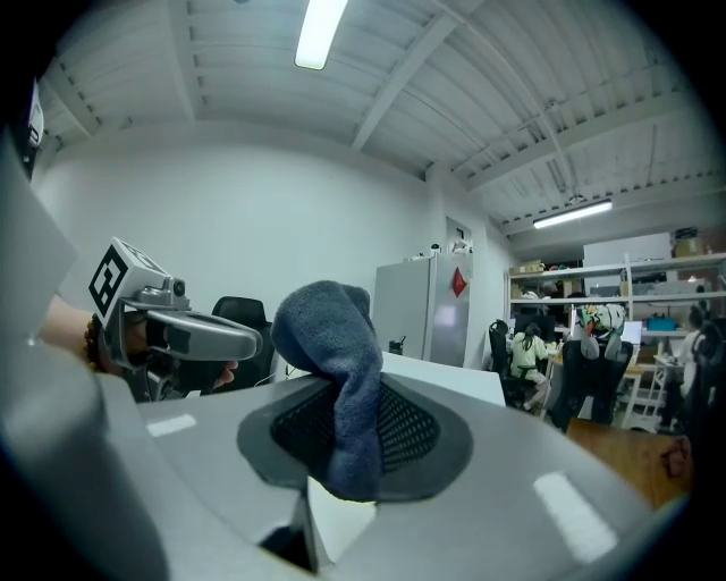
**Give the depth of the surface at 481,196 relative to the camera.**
2.04 m

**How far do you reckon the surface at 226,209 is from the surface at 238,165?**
0.42 m

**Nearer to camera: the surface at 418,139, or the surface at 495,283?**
The surface at 418,139

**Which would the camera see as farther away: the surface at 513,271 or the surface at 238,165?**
The surface at 513,271

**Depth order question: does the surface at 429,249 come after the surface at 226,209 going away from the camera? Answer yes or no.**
Yes

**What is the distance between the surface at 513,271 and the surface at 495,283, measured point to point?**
0.51 m

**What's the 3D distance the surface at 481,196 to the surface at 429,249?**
1.42 m

